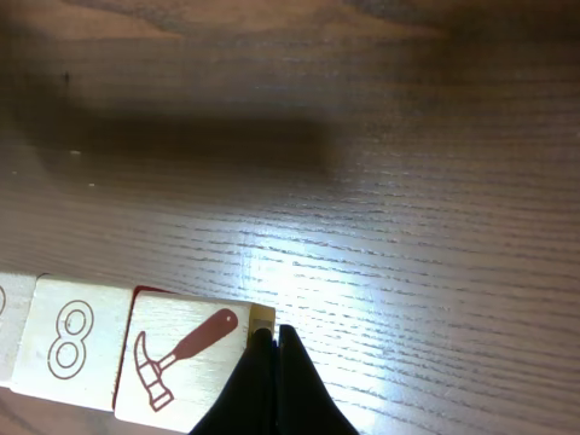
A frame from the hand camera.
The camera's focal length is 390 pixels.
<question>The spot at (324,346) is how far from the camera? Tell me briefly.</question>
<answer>The scene depth at the spot at (324,346) is 180 millimetres.</answer>
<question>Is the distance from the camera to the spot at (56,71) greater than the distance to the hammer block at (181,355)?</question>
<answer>Yes</answer>
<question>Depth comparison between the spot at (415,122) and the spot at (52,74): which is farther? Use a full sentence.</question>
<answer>In this photo, of the spot at (415,122) and the spot at (52,74), the more distant one is the spot at (52,74).</answer>
